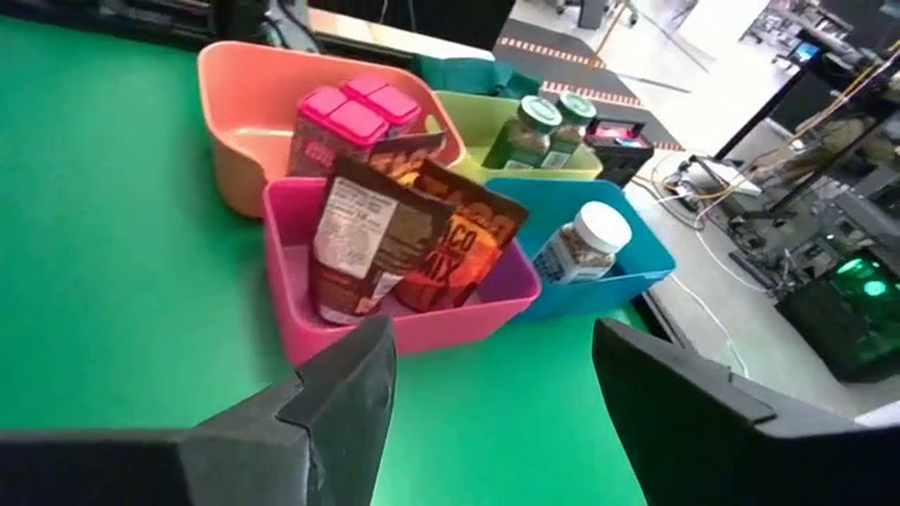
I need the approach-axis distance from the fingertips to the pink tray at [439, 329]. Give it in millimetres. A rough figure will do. approx. 185 mm
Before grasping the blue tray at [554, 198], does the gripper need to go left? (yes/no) no
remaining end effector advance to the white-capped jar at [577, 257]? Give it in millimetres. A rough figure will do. approx. 248 mm
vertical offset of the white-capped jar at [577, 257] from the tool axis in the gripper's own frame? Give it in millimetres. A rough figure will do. 75 mm down
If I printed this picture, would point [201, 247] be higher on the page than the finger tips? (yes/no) yes
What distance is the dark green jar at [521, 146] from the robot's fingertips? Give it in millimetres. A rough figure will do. approx. 382 mm
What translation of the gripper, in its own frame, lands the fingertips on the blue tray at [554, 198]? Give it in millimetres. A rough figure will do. 90 mm right, 56 mm down and 373 mm forward
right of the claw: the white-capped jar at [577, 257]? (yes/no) yes
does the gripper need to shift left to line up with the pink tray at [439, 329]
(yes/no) yes
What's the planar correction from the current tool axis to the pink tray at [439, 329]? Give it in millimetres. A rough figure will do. 24 mm left and 104 mm down
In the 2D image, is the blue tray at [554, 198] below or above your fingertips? above
